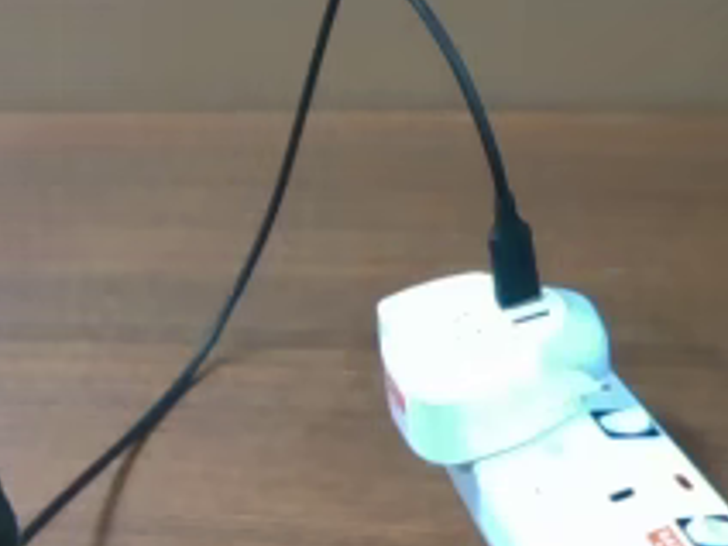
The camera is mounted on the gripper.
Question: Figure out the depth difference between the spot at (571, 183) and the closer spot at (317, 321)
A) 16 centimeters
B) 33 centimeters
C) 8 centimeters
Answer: C) 8 centimeters

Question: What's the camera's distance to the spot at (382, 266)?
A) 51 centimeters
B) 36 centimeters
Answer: A) 51 centimeters

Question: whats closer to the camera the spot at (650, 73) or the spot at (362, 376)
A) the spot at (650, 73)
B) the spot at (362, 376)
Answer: B) the spot at (362, 376)

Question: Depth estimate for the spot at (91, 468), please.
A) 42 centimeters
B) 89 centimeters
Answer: A) 42 centimeters

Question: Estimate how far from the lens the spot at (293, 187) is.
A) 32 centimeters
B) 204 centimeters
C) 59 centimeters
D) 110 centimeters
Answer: C) 59 centimeters

